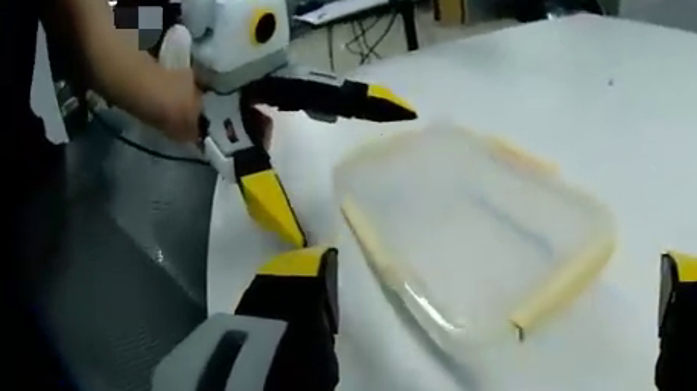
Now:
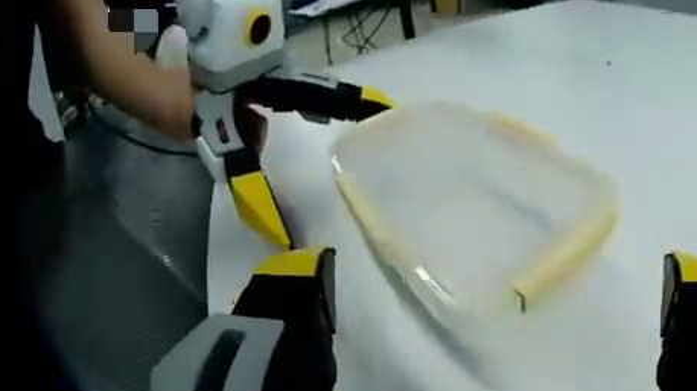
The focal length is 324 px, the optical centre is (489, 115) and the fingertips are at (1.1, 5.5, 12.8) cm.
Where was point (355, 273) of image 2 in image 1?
[358, 289]
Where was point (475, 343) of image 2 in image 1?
[474, 365]
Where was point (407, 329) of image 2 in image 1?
[408, 348]
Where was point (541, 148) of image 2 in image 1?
[542, 178]
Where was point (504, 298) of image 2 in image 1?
[504, 322]
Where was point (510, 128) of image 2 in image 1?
[512, 155]
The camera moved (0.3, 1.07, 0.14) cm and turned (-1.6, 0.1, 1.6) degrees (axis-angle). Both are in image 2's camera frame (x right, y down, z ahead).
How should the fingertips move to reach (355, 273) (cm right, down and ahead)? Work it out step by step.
Match in image 1: (358, 289)
Lens distortion: too large to triangulate
Depth by eye ≈ 19.2 cm
Right of the camera ≈ -9.3 cm
Down from the camera ≈ 11.0 cm
Offset = (right, down, depth) - fingertips = (-9.3, 11.0, 19.2) - (1.1, 5.5, 12.8) = (-10.4, 5.5, 6.4) cm
Is that point where the fingertips would close? no
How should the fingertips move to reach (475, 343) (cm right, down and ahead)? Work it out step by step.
Match in image 1: (474, 365)
Lens distortion: too large to triangulate
Depth by eye ≈ 14.5 cm
Right of the camera ≈ -0.8 cm
Down from the camera ≈ 12.5 cm
Offset = (right, down, depth) - fingertips = (-0.8, 12.5, 14.5) - (1.1, 5.5, 12.8) = (-1.9, 7.0, 1.7) cm
Is that point where the fingertips would close? no
